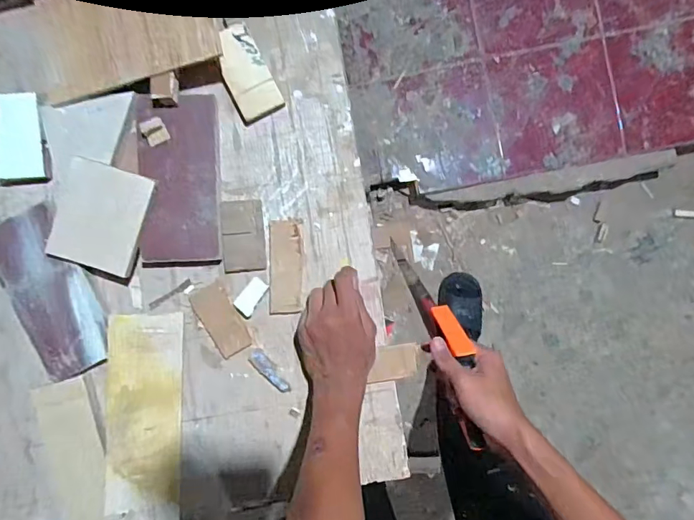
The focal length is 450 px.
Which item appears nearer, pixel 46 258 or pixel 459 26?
pixel 46 258

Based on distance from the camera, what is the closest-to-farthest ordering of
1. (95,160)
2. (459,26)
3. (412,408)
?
1. (95,160)
2. (459,26)
3. (412,408)

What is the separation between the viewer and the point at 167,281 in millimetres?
545

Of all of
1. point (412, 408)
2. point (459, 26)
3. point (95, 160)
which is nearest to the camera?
point (95, 160)

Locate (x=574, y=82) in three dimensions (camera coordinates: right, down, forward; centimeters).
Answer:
(56.8, -44.5, 113.4)

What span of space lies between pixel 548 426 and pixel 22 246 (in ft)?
4.09

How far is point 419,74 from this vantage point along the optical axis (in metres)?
1.14

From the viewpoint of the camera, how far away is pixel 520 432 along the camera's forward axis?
437 mm

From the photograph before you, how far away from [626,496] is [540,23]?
4.187 ft

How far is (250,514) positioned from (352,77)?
0.99 m

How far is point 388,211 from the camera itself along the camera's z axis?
1.23 m

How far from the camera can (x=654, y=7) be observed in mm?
1138

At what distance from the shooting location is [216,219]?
1.749ft

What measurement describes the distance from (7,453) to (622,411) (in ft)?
4.54

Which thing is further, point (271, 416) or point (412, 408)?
point (412, 408)

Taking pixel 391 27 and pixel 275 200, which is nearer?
pixel 275 200

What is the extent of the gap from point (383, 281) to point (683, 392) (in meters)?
0.88

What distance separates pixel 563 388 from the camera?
4.099ft

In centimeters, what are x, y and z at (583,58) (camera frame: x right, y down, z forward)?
(58.6, -50.0, 112.7)

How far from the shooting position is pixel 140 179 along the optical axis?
20.29 inches

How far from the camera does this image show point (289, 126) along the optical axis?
0.55 metres

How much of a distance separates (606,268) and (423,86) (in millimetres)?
707

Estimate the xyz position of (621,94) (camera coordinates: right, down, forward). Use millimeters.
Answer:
(685, -412, 1133)
